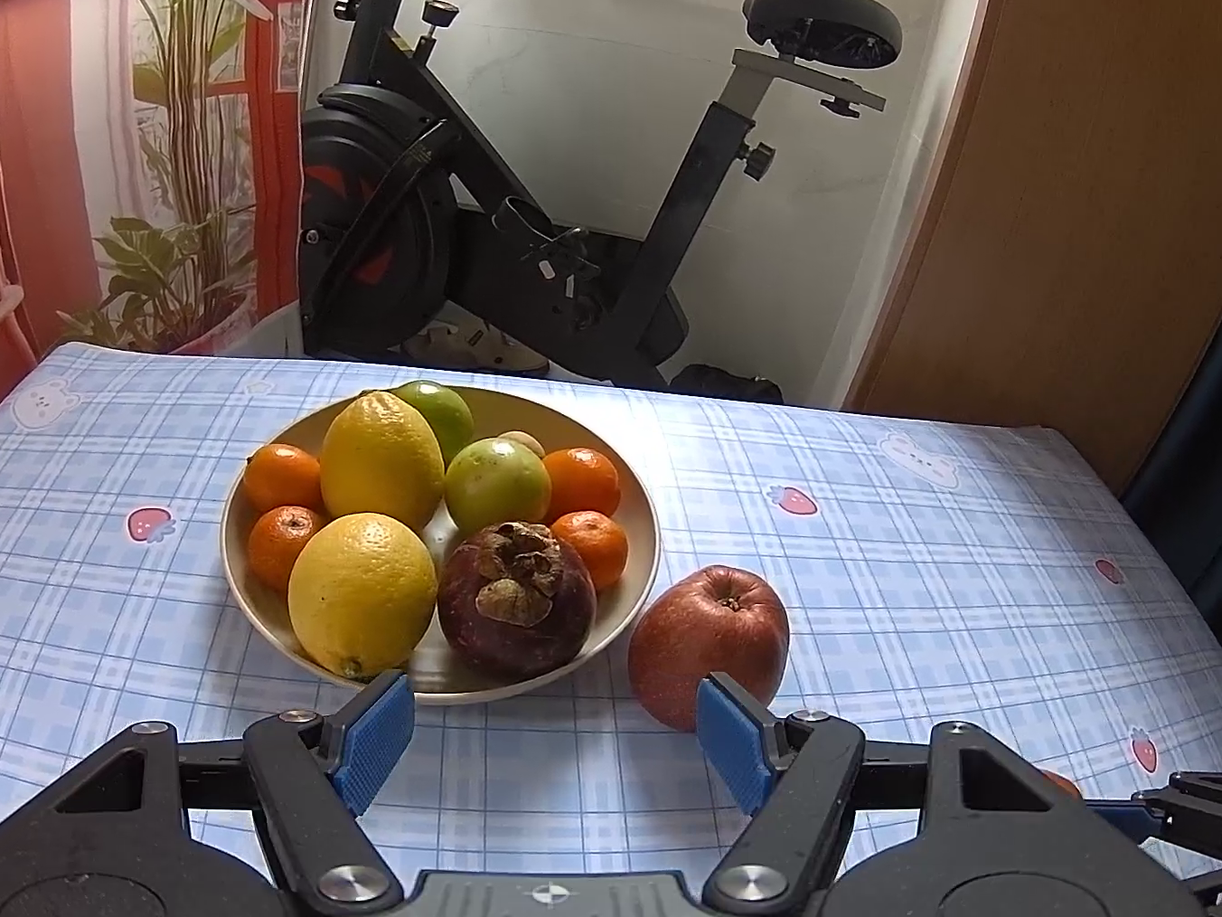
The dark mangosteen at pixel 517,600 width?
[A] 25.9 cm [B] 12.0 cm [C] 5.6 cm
C
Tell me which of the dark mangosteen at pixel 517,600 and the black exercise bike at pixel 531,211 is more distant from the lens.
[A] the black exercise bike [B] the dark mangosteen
A
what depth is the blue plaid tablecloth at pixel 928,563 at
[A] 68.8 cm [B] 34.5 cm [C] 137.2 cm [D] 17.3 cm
B
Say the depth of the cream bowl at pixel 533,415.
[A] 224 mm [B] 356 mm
B
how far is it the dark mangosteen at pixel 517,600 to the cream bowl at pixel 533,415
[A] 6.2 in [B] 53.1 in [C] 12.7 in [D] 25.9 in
A
